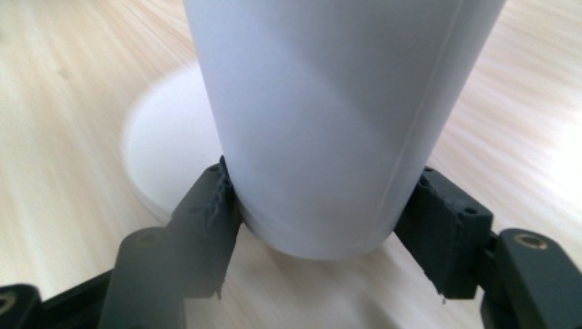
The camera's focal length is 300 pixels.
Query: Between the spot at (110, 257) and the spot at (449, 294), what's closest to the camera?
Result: I'd say the spot at (449, 294).
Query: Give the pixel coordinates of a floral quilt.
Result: This photo doesn't show any floral quilt.
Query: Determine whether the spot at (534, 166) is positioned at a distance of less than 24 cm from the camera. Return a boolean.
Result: True
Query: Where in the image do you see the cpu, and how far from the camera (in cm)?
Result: I can't tell, because I don't see any cpu.
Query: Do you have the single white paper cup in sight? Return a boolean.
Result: True
